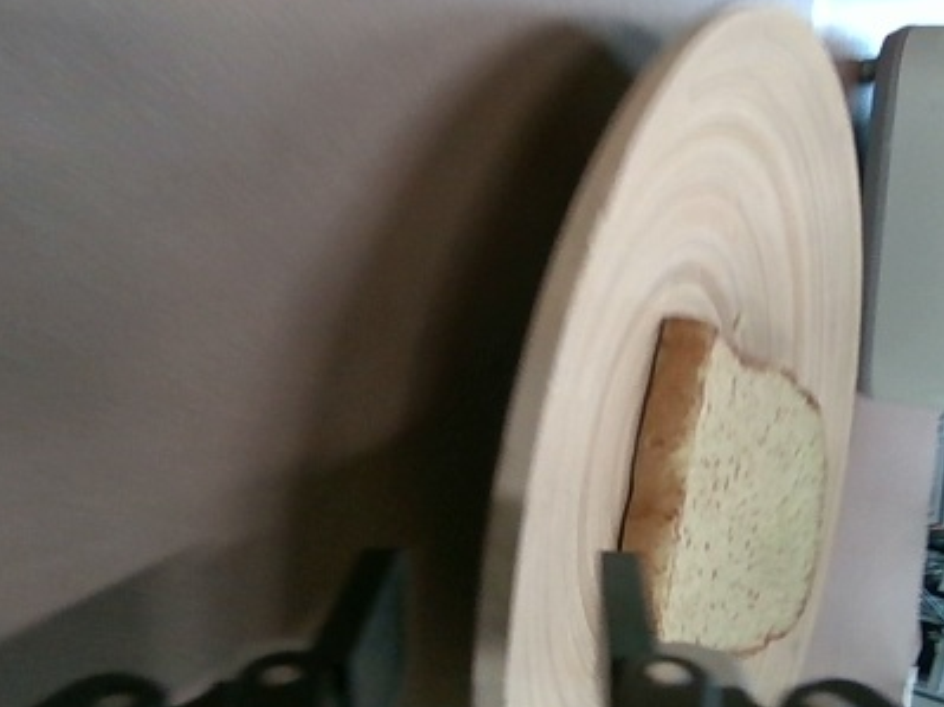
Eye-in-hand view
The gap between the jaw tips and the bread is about 0.158 m.
